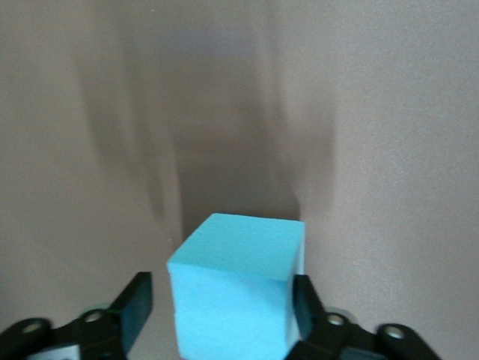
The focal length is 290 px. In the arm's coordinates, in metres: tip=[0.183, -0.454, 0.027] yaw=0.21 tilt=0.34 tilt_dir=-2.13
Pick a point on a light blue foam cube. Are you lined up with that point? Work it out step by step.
Light blue foam cube: pixel (235, 289)
Spot straight below the gripper: (223, 293)
Gap right in the image: about 0.014 m
Gap up in the image: about 0.024 m
Image right, in the arm's axes = (cos(yaw), sin(yaw)) = (cos(0.21), sin(0.21)) = (0.978, 0.208)
Image up, in the arm's axes = (-sin(yaw), cos(yaw)) = (-0.208, 0.978)
Move = gap right * image right + gap up * image up = 0.014 * (0.978, 0.208) + 0.024 * (-0.208, 0.978) = (0.009, 0.026) m
Target = tip + move = (0.183, -0.454) + (0.009, 0.026) = (0.192, -0.428) m
Length of the move = sqrt(0.009^2 + 0.026^2) = 0.028 m
Lined up (within 0.02 m)? 0.028 >= 0.02, so no
